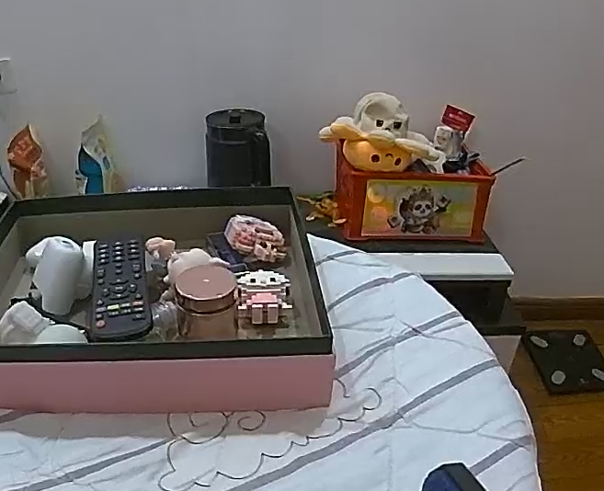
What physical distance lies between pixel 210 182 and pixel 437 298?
0.87 metres

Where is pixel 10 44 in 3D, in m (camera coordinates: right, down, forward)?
(-0.649, -0.490, 1.140)

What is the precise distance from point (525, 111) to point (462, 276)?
53.3 cm

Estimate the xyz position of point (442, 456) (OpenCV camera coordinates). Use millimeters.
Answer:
(94, 129, 336)

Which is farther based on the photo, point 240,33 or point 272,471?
point 240,33

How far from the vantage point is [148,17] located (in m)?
1.17

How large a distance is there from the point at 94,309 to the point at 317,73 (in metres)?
1.01

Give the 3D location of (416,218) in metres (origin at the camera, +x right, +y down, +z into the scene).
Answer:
(0.248, -0.060, 1.203)

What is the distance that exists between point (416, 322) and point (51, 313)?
0.973 ft

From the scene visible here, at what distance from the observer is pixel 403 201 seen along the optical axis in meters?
1.18

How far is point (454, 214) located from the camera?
1.21 metres

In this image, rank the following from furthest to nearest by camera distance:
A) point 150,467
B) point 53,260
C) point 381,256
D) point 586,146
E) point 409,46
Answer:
point 586,146 > point 409,46 > point 381,256 > point 53,260 > point 150,467

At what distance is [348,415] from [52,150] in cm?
116.1

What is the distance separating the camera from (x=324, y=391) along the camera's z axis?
0.37 meters

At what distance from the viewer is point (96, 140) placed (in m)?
1.19

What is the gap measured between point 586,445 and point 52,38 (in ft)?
5.23

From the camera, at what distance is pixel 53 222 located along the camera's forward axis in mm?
523

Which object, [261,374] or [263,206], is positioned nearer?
[261,374]

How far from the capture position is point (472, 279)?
1.13 metres

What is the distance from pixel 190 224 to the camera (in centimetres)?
54.5

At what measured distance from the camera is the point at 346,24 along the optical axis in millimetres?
1223

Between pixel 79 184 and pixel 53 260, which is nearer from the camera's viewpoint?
pixel 53 260

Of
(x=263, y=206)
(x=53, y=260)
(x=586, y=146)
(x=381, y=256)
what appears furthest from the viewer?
(x=586, y=146)
